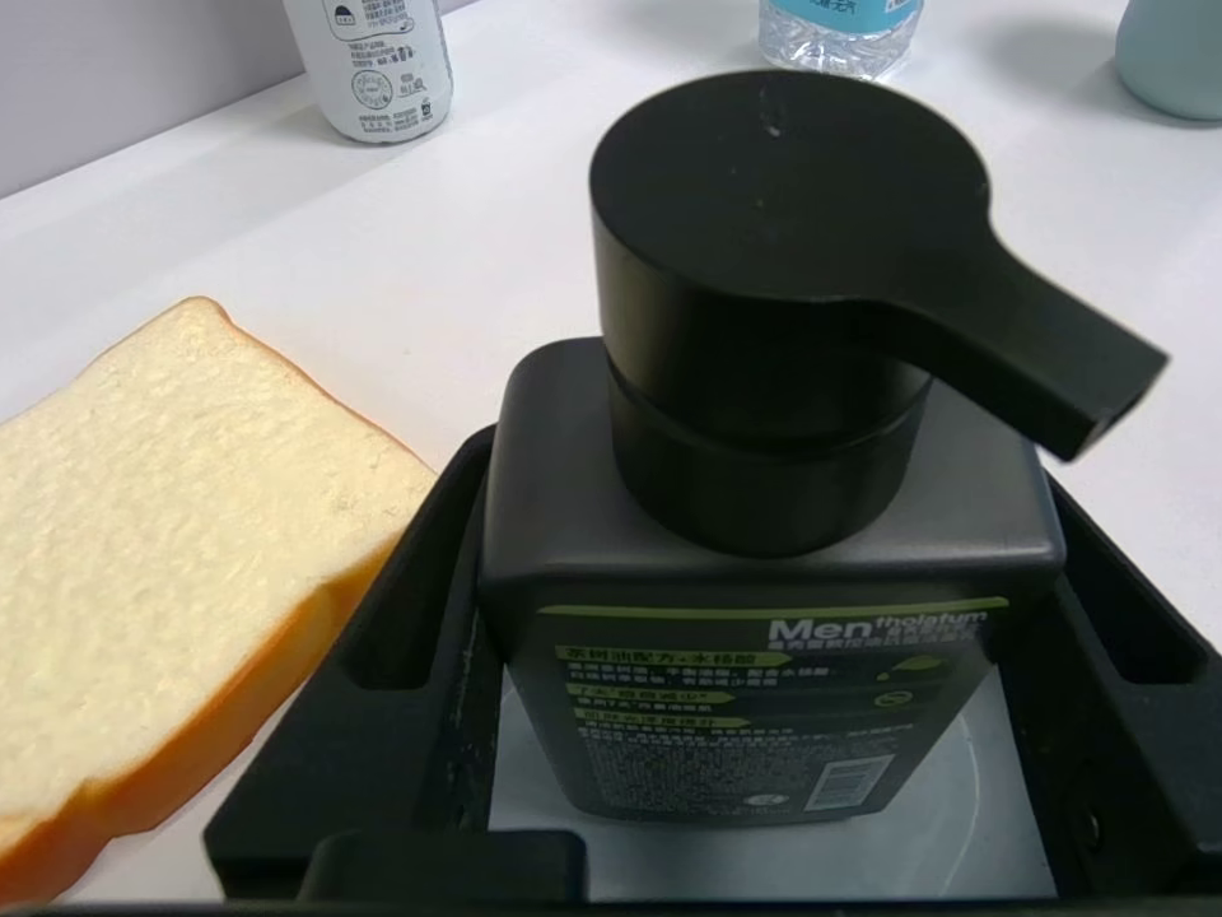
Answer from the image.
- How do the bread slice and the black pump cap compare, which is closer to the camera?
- The black pump cap
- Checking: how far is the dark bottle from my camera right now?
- 8.7 cm
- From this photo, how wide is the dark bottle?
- 6.7 cm
